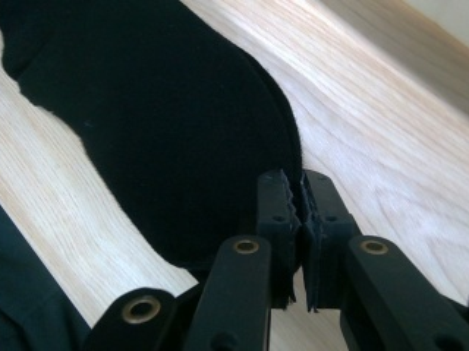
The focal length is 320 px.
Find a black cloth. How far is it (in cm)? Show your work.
Position in the image: (170, 104)
Endpoints: (85, 146), (218, 34)
Size in pixels = sqrt((218 - 85)^2 + (146 - 34)^2) = 174 px
Real size: about 8.7 cm
Depth = focal length * real size / size in pixels = 320 * 8.7 / 174 = 16.0 cm
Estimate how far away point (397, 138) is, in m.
0.136
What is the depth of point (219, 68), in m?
0.146
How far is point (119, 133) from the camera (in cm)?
15.4
